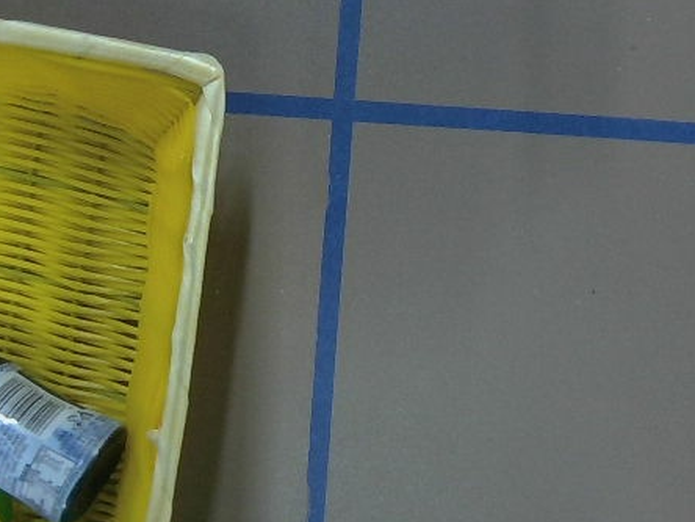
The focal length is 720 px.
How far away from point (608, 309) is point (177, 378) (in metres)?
0.20

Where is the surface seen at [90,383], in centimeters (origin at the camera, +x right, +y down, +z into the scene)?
(-12.2, 5.8, 34.4)

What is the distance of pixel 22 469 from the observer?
29.9 centimetres

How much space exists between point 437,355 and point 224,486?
12.2 centimetres

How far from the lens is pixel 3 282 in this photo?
0.34 m

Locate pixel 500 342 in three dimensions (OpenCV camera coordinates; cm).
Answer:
(7.4, 3.9, 34.8)

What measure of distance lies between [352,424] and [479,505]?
2.90 inches

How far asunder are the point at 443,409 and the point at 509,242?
0.09m

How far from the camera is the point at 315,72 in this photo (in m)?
0.34

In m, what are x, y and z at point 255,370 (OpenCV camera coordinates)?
(-0.044, 0.053, 0.350)

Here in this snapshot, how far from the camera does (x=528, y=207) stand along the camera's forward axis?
0.34 m

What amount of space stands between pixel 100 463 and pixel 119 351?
0.05m

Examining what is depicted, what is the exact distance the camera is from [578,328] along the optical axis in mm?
346

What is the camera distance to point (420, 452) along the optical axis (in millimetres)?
351

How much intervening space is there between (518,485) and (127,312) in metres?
0.20

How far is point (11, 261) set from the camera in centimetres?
34.2

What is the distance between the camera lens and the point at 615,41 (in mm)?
338

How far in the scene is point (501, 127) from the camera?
0.34 metres
